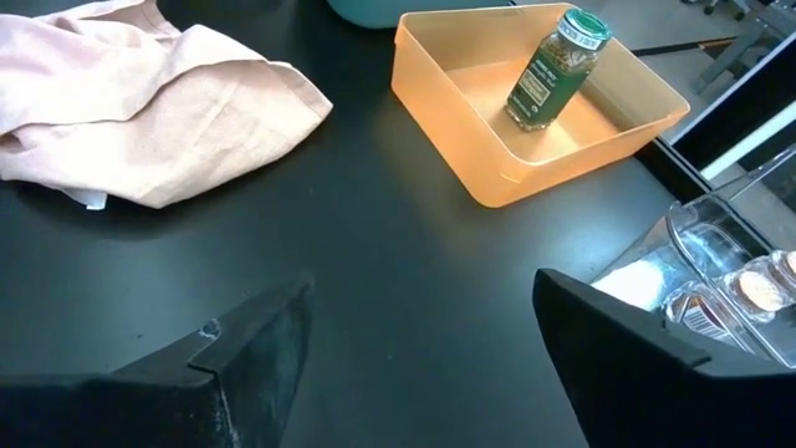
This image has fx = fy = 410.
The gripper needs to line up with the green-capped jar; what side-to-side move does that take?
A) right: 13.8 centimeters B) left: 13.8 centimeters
A
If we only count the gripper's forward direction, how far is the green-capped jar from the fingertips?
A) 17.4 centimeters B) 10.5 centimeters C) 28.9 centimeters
C
